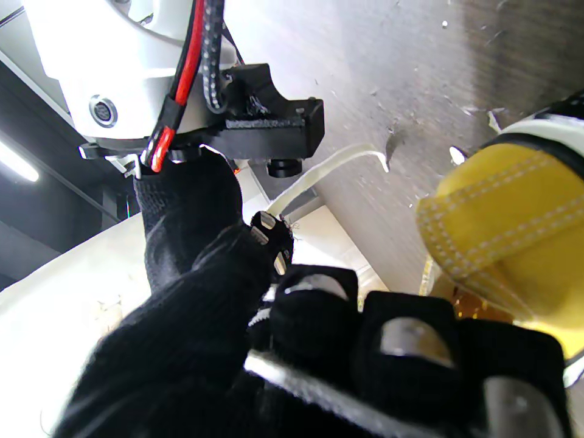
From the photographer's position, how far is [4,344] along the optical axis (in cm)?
75.3

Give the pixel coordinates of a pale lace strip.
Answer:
(298,378)

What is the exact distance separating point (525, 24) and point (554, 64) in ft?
0.05

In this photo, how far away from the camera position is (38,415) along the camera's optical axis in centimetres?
64.9

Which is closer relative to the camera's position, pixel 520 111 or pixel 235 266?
pixel 235 266

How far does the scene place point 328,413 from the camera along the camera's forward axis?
60mm

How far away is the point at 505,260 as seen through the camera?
7.3cm

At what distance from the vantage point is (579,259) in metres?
0.07

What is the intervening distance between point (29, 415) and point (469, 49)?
2.979 ft

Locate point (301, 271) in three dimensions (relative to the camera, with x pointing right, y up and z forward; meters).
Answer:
(0.002, -0.013, 0.082)

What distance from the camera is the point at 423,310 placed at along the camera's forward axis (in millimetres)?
68

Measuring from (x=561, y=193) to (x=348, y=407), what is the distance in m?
0.07

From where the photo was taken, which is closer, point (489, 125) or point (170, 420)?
point (170, 420)

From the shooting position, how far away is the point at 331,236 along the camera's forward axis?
710 mm

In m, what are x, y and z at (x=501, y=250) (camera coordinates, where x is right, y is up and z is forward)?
(0.048, -0.007, 0.073)

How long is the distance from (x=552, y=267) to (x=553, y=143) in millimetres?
31

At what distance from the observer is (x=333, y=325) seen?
0.07 meters
